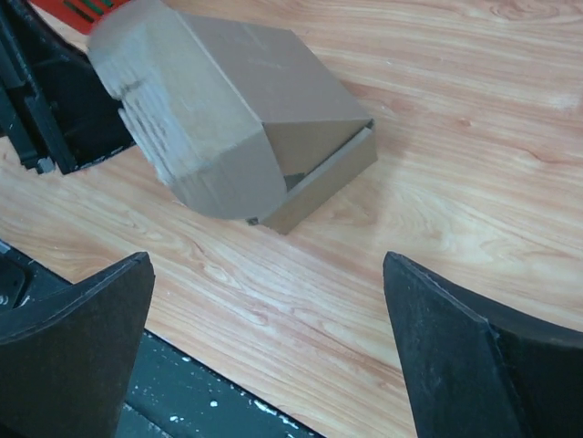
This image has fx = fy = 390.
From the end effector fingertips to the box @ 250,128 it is 8 cm.
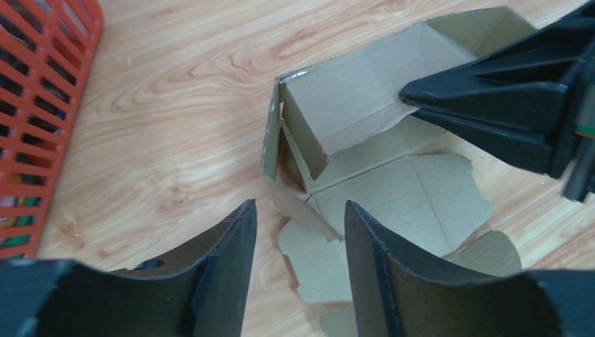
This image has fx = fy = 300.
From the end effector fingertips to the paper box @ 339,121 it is 6 cm.
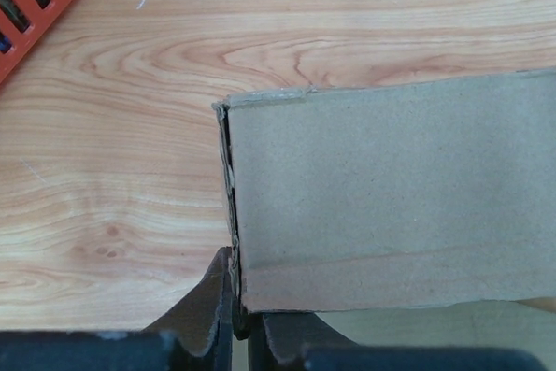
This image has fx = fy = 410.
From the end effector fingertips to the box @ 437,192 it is 7 cm.
